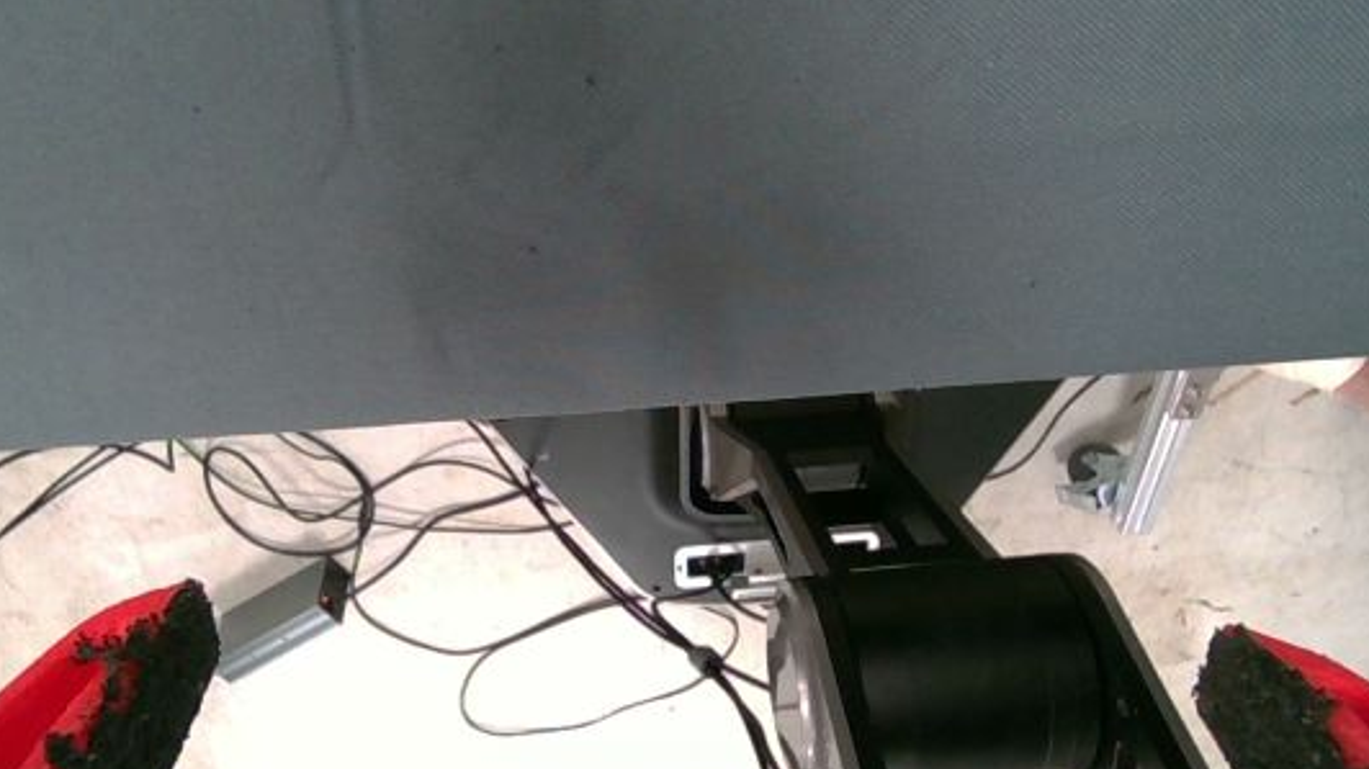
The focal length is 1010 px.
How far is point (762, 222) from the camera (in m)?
0.21
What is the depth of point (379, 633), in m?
1.46
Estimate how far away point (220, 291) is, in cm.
20.8
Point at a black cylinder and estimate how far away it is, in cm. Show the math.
Location: (976, 649)
Endpoints: (863, 684), (1094, 661)
Span in pixels = √((1094 - 863)² + (684 - 661)²) = 232 px
True span ≈ 11.8 cm
Depth = focal length × true span / span in pixels = 1010 × 11.8 / 232 = 51.4 cm
